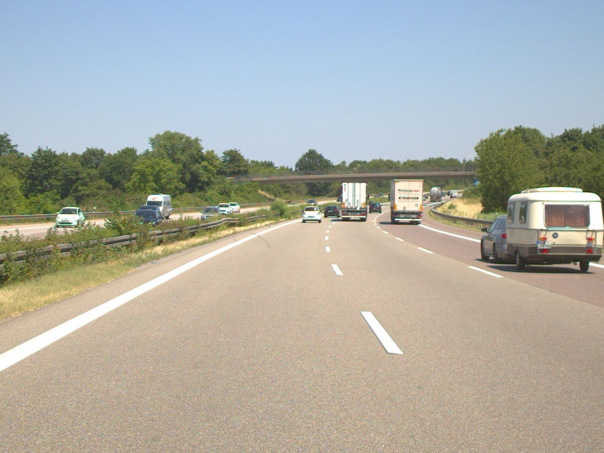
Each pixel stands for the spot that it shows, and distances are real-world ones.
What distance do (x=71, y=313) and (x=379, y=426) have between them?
1067 cm

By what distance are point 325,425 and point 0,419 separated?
2.36 meters

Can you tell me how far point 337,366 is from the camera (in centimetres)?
1338

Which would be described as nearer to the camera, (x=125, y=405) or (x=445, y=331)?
(x=125, y=405)

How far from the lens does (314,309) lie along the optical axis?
20.9 metres

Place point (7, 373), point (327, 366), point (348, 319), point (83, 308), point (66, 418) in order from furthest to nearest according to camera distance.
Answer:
point (83, 308), point (348, 319), point (327, 366), point (7, 373), point (66, 418)

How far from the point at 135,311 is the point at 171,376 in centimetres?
762

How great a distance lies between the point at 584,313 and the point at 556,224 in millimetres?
12472

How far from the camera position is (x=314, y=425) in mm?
9709

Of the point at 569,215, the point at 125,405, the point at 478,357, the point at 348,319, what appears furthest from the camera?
the point at 569,215

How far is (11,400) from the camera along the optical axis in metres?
10.8

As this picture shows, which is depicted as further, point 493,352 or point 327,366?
point 493,352

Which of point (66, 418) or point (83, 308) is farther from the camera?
point (83, 308)

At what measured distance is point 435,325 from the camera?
59.9 feet

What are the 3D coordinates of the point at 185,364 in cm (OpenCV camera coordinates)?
(-113, 134, 1338)

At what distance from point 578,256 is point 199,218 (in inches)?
1367

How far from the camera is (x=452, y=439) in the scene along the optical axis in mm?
9113

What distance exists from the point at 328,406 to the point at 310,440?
5.15 feet

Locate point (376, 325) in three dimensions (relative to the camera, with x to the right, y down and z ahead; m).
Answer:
(0.99, 1.30, 18.14)

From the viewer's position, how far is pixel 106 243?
3614 cm

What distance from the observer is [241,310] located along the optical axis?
20365mm

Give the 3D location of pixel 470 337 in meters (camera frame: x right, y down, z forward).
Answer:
(2.05, 1.34, 16.76)

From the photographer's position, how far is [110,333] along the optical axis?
1673 cm
